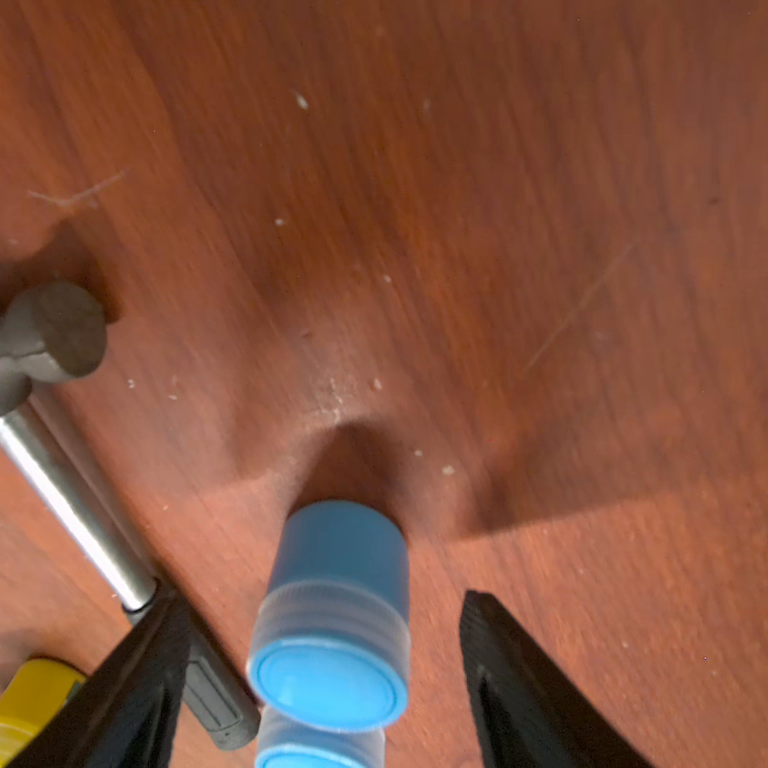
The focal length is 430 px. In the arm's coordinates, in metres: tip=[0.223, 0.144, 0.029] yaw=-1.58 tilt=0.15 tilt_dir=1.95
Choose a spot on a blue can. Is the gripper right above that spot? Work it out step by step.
Blue can: at (336, 600)
Going straight down, the gripper lands at: (330, 622)
Gap right in the image ≈ 0.002 m
Gap up in the image ≈ 0.016 m
Image right, in the arm's axes = (cos(yaw), sin(yaw)) = (cos(-1.58), sin(-1.58)) = (-0.009, -1.000)
Image up, in the arm's axes = (-sin(yaw), cos(yaw)) = (1.000, -0.009)
Move = gap right × image right + gap up × image up = 0.002 × (-0.009, -1.000) + 0.016 × (1.000, -0.009) = (0.016, -0.002) m
Goal = tip + move = (0.223, 0.144) + (0.016, -0.002) = (0.239, 0.142) m
Length of the move = √(0.016² + (-0.002)²) = 0.016 m
Lined up (within 0.02 m)? 0.016 < 0.02, so yes
